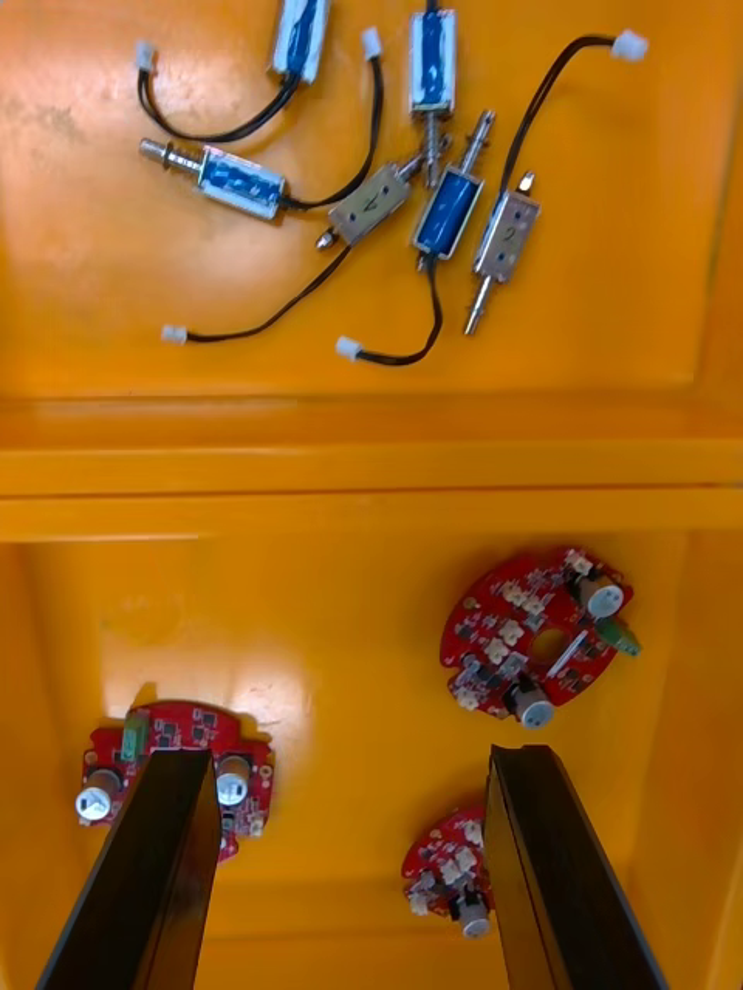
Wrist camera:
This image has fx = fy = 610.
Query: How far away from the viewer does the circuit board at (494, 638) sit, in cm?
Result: 27.3 cm
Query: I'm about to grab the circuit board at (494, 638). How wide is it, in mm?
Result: 93 mm
